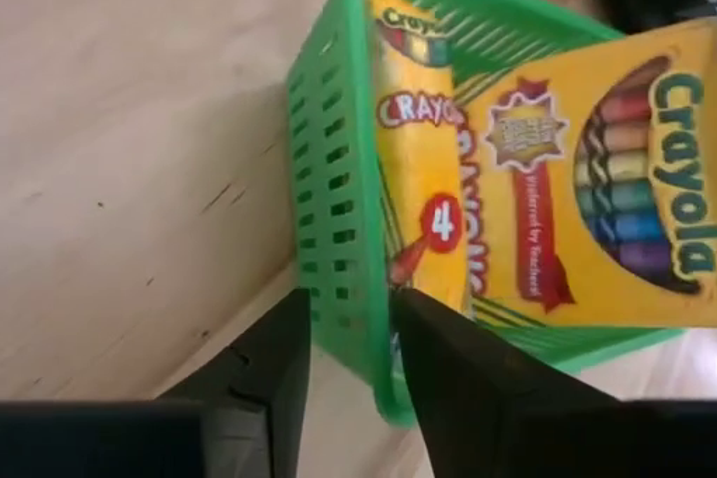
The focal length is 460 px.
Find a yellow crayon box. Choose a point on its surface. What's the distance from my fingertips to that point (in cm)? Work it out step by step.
Where the fingertips would meet: at (364, 306), depth ~ 10.9 cm
Yellow crayon box: at (608, 212), depth ~ 13.3 cm
Forward = object depth - fingertip depth = 13.3 - 10.9 = 2.4 cm
Right of the fingertips ~ 7.4 cm
Down from the fingertips ~ -2.4 cm
Straight-line distance = sqrt(forward**2 + right**2 + down**2) = sqrt(2.4**2 + 7.4**2 + (-2.4)**2) = 8.1 cm
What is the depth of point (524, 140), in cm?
14.5
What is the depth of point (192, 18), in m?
0.142
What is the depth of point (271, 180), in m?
0.150
